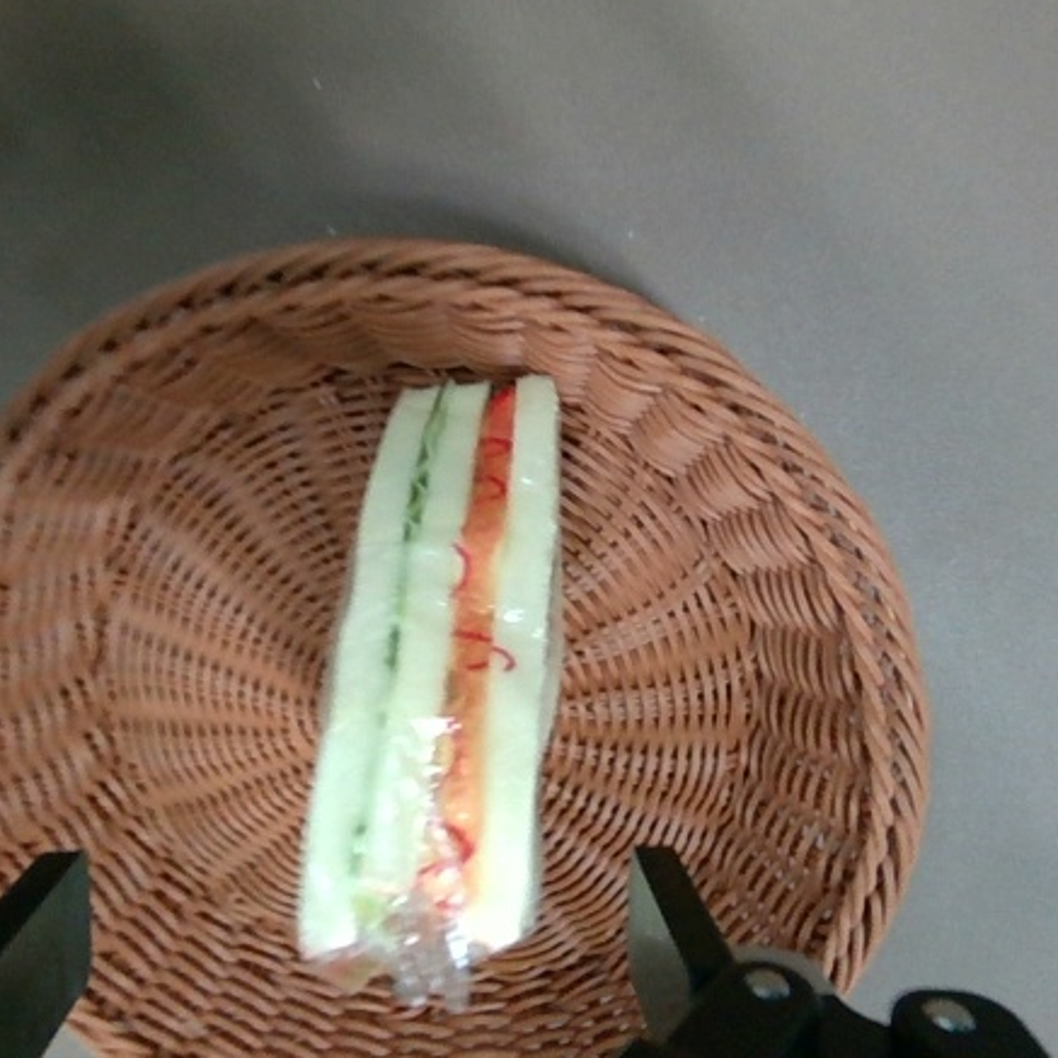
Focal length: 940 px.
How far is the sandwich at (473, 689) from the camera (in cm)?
21.3
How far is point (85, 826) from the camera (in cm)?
30.7
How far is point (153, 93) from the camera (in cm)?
28.1
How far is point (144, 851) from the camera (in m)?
0.316
